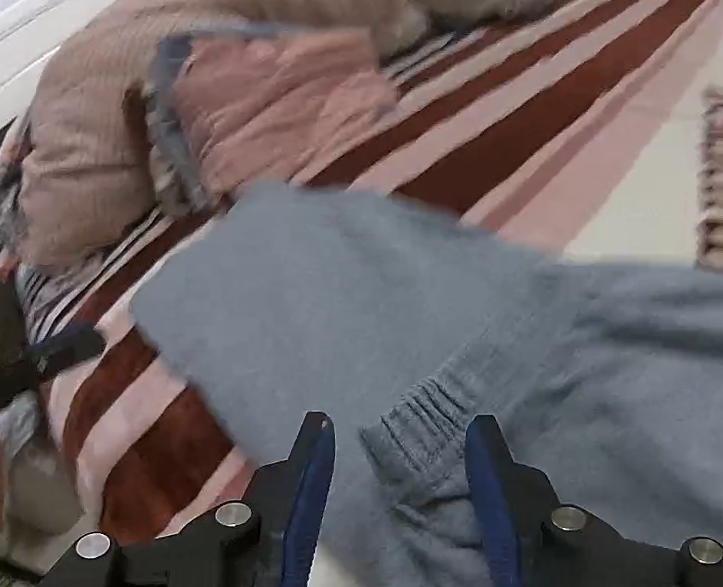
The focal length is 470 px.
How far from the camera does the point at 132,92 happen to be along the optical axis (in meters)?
0.490

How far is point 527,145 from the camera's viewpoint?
348 millimetres

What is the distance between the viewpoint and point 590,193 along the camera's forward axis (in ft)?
0.898

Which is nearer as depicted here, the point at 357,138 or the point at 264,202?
the point at 264,202

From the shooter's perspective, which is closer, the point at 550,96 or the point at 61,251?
the point at 550,96

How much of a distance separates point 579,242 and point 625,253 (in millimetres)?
28

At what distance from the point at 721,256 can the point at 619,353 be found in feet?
0.367

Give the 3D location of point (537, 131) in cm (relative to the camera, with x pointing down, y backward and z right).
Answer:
(-13.9, -36.4, 14.7)

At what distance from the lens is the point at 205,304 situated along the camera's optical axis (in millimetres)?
322

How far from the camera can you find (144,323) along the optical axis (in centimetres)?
35.7

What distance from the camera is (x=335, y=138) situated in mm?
512

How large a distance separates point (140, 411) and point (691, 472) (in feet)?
1.010

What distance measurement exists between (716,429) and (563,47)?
0.600 m

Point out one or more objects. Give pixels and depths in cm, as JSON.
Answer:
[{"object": "pants", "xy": [672, 398], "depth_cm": 13.1}]

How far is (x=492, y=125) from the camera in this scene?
0.404 meters

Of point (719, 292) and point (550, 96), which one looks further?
point (550, 96)

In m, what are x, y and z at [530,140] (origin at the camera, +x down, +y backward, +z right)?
(-0.126, -0.353, 0.135)

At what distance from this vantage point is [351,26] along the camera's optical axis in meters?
0.683
